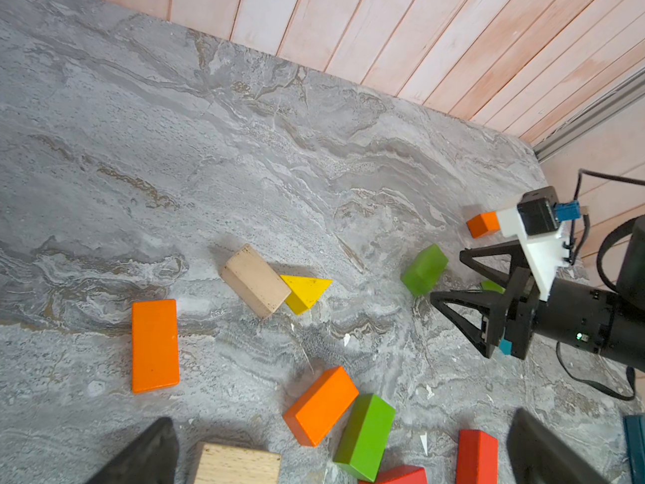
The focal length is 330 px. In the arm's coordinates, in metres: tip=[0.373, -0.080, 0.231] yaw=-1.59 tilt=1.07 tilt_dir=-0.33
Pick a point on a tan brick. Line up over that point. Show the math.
Tan brick: pixel (255, 279)
Where the gripper would land: (208, 436)
Offset right in the image: about 0.013 m
Offset up in the image: about 0.113 m
Image right, in the arm's axes = (cos(yaw), sin(yaw)) = (cos(-1.59), sin(-1.59)) = (-0.019, -1.000)
Image up, in the arm's axes = (-sin(yaw), cos(yaw)) = (1.000, -0.019)
Move = offset right * image right + offset up * image up = 0.013 * (-0.019, -1.000) + 0.113 * (1.000, -0.019) = (0.113, -0.015) m
New position = tip + move = (0.373, -0.080) + (0.113, -0.015) = (0.486, -0.095) m
Length of the move = sqrt(0.113^2 + (-0.015)^2) = 0.114 m
Lined up before the move (within 0.02 m)? 0.114 >= 0.02, so no
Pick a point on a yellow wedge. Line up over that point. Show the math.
Yellow wedge: pixel (304, 292)
Where the gripper would land: (208, 436)
Offset right in the image: about 0.060 m
Offset up in the image: about 0.111 m
Image right, in the arm's axes = (cos(yaw), sin(yaw)) = (cos(-1.59), sin(-1.59)) = (-0.019, -1.000)
Image up, in the arm's axes = (-sin(yaw), cos(yaw)) = (1.000, -0.019)
Move = offset right * image right + offset up * image up = 0.060 * (-0.019, -1.000) + 0.111 * (1.000, -0.019) = (0.110, -0.062) m
New position = tip + move = (0.373, -0.080) + (0.110, -0.062) = (0.483, -0.142) m
Length of the move = sqrt(0.110^2 + (-0.062)^2) = 0.126 m
Lined up before the move (within 0.02 m)? 0.126 >= 0.02, so no
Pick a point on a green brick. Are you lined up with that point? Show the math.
Green brick: pixel (425, 268)
Where the gripper would land: (208, 436)
Offset right in the image: about 0.213 m
Offset up in the image: about 0.165 m
Image right, in the arm's axes = (cos(yaw), sin(yaw)) = (cos(-1.59), sin(-1.59)) = (-0.019, -1.000)
Image up, in the arm's axes = (-sin(yaw), cos(yaw)) = (1.000, -0.019)
Move = offset right * image right + offset up * image up = 0.213 * (-0.019, -1.000) + 0.165 * (1.000, -0.019) = (0.161, -0.216) m
New position = tip + move = (0.373, -0.080) + (0.161, -0.216) = (0.534, -0.296) m
Length of the move = sqrt(0.161^2 + (-0.216)^2) = 0.269 m
Lined up (within 0.02 m)? 0.269 >= 0.02, so no
